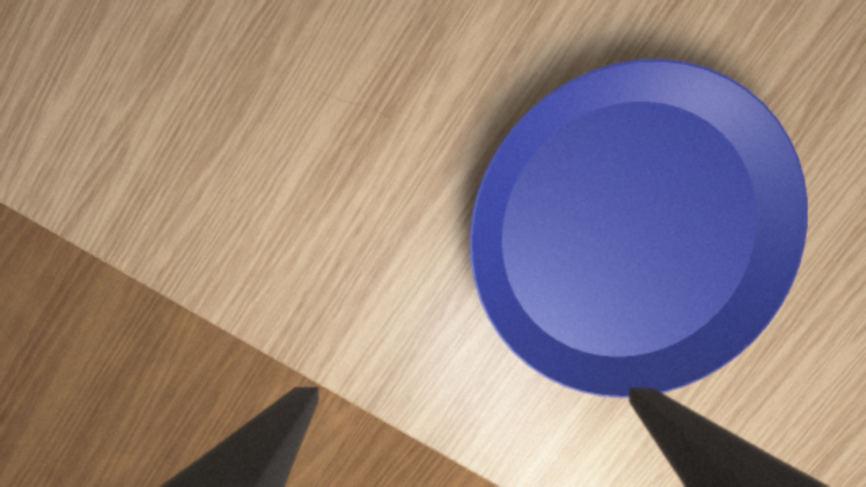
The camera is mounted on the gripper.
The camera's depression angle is 78°.
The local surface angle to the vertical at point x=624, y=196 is 90°.
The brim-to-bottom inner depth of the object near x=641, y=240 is 12 mm.
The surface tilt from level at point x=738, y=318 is 35°.
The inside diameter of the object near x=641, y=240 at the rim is 159 mm.
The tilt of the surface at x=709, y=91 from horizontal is 36°.
